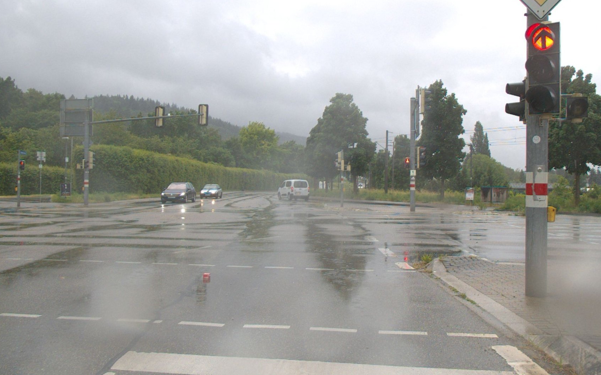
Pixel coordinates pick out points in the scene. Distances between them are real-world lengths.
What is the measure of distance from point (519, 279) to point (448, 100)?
36.7 m

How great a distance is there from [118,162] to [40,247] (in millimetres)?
37672

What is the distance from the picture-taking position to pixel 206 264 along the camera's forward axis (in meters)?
10.3

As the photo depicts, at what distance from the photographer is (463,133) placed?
1809 inches

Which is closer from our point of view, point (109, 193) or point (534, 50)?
point (534, 50)

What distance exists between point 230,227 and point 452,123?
98.4 ft

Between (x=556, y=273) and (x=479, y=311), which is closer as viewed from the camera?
(x=479, y=311)

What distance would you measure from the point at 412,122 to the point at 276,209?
8.86 metres

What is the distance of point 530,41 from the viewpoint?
7.32 meters

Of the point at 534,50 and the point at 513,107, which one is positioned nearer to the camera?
the point at 534,50

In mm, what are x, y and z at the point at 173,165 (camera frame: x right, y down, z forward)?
(-13437, -2196, 60442)

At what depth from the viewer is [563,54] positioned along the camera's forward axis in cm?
714

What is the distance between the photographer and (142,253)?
1205 cm

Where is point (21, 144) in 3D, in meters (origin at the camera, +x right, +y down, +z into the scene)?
(-38.09, -5.65, 78.33)

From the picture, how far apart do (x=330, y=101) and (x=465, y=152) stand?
47.7 feet

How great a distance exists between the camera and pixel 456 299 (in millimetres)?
7393

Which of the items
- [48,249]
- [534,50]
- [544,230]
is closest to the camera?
[534,50]

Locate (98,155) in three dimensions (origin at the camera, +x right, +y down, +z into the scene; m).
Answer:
(-16.88, -2.56, 47.96)

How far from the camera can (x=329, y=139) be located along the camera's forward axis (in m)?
53.4

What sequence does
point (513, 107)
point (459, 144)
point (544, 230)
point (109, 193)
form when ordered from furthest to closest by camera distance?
point (109, 193) → point (459, 144) → point (544, 230) → point (513, 107)

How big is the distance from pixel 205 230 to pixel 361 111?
39394 mm

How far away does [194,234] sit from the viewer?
15878mm

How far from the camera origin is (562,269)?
395 inches
